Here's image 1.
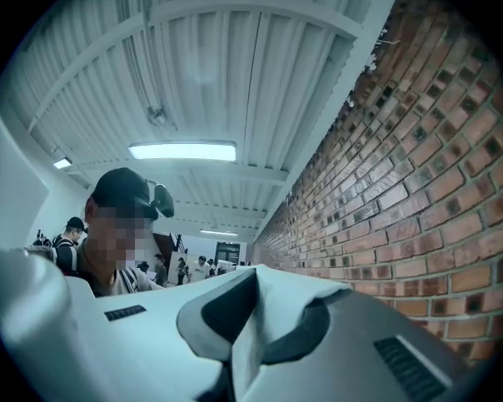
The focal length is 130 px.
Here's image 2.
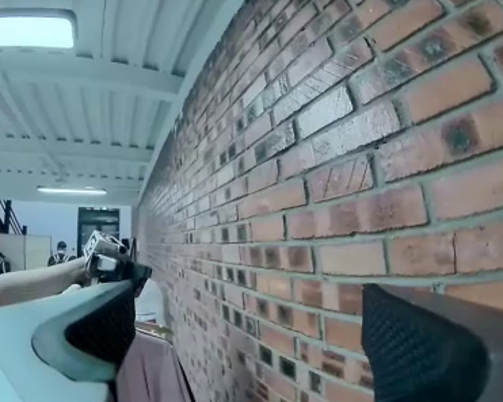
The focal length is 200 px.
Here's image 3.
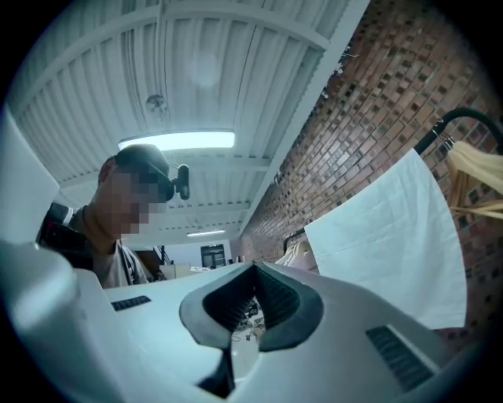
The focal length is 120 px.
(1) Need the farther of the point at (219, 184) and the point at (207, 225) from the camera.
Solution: the point at (207, 225)
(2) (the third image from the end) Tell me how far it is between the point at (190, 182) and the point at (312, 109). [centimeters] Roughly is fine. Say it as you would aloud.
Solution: two hundred sixteen centimetres
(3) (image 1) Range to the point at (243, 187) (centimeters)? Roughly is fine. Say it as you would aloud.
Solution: two hundred twenty-three centimetres
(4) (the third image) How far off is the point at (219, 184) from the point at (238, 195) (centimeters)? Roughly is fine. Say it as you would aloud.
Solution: sixty-one centimetres
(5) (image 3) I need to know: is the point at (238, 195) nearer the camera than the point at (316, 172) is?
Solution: no
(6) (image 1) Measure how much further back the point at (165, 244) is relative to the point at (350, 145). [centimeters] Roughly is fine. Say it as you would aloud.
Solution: five hundred sixty centimetres
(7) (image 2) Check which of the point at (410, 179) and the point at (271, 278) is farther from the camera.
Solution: the point at (271, 278)
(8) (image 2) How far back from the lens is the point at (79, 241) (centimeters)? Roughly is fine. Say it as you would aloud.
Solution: four hundred thirty-six centimetres
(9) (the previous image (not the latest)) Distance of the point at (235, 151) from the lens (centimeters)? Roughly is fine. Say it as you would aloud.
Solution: fifty-seven centimetres
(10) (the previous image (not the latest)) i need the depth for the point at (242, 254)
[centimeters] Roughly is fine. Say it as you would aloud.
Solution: fifty-three centimetres
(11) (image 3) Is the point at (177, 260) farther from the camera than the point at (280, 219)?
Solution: yes
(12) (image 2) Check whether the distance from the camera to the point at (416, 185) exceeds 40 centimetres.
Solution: no
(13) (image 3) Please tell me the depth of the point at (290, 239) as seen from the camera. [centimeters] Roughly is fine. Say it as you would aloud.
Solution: seventy-one centimetres
